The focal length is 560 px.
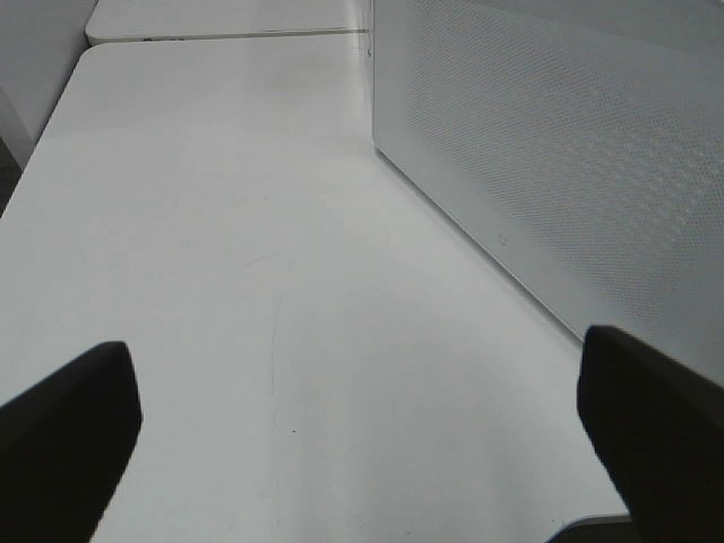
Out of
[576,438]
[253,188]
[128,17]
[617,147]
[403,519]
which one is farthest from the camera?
[128,17]

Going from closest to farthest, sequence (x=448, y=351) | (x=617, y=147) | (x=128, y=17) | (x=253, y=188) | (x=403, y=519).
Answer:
(x=617, y=147) → (x=403, y=519) → (x=448, y=351) → (x=253, y=188) → (x=128, y=17)

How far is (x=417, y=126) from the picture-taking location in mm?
459

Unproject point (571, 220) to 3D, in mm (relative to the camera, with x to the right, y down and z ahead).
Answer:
(133, -17, 353)

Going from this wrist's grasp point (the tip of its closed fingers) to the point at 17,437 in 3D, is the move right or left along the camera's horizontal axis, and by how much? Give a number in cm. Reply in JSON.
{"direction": "left", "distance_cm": 5.0}

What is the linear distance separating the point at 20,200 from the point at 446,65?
398 mm

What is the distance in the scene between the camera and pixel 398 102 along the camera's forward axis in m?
0.469

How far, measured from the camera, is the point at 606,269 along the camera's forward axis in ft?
1.132

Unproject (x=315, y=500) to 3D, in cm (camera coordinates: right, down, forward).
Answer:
(-2.7, 15.2, 33.7)

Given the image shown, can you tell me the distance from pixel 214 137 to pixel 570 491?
1.440 feet

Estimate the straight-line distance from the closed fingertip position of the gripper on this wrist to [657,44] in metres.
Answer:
0.229

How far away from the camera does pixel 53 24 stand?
62.5cm

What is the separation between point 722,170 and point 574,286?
0.462ft

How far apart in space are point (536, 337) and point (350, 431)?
15.1 cm

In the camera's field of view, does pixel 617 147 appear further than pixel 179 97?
No

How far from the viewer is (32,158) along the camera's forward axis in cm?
55.2

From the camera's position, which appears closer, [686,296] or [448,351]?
[686,296]

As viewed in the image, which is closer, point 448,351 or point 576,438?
point 576,438

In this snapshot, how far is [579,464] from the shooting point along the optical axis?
1.141ft

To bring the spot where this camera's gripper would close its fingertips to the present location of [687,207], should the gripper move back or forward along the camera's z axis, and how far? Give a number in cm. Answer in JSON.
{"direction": "forward", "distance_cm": 15.8}

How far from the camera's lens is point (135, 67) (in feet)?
2.142

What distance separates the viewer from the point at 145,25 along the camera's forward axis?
2.327 feet

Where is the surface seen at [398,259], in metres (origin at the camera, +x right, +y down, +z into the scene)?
(0.032, 0.010, 0.457)

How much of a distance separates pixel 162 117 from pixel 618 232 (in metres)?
0.463

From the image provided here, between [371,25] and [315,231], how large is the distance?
17.7 centimetres

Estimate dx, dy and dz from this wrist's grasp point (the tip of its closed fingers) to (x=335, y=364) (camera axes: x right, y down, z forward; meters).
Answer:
(-0.017, 0.052, 0.275)

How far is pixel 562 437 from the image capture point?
0.359 metres
